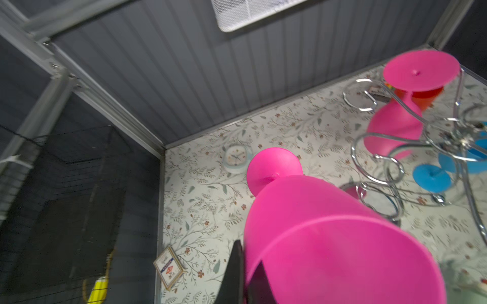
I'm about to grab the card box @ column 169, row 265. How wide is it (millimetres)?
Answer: Looks like 70 millimetres.
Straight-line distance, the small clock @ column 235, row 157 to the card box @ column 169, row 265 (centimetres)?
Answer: ~36 centimetres
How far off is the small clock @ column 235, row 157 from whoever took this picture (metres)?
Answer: It's roughly 0.60 metres from the lens.
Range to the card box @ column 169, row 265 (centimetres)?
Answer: Approximately 49 centimetres.
